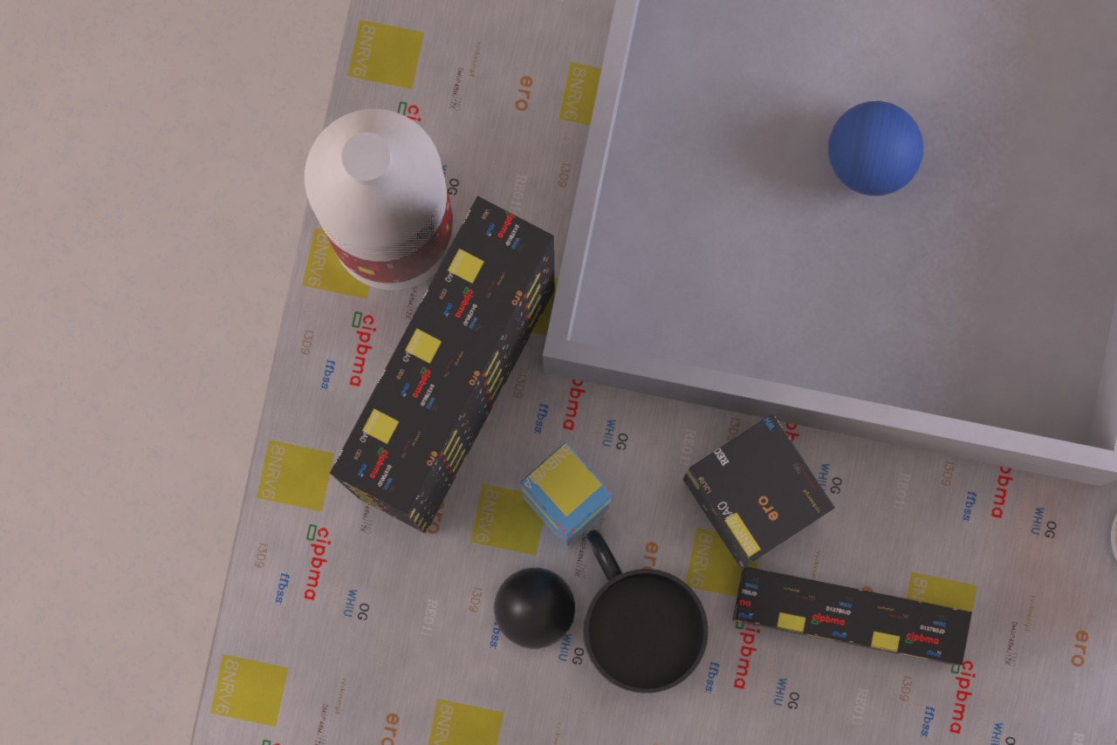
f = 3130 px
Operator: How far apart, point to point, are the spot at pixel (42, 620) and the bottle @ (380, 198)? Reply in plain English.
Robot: ~1.07 meters
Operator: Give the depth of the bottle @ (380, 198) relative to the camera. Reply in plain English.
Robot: That's 1.95 meters.
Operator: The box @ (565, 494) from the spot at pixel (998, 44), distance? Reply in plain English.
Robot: Approximately 0.49 meters.
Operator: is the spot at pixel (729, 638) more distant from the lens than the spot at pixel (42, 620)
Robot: no
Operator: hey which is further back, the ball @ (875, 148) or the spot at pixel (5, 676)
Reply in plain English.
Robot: Probably the spot at pixel (5, 676).
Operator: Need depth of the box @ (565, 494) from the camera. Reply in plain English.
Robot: 2.02 meters from the camera.
